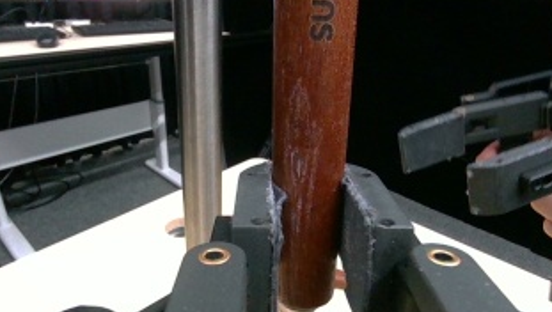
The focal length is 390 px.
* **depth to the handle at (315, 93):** 8.1 centimetres.
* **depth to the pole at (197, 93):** 15.7 centimetres.
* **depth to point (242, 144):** 177.2 centimetres.
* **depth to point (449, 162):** 137.7 centimetres.
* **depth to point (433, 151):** 21.6 centimetres.
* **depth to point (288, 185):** 8.8 centimetres.
